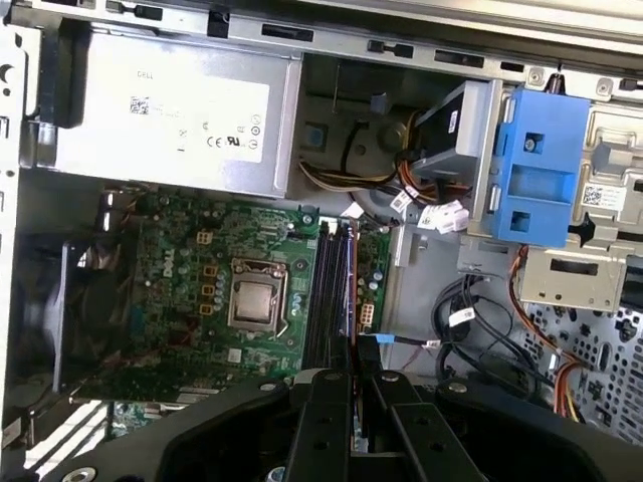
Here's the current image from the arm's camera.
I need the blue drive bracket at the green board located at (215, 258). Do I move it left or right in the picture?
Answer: left
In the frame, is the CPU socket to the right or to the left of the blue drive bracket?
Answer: left
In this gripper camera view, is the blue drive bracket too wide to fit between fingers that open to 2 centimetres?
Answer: yes
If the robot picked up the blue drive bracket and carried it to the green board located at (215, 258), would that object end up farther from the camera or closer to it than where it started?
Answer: farther
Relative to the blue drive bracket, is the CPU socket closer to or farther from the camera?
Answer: farther
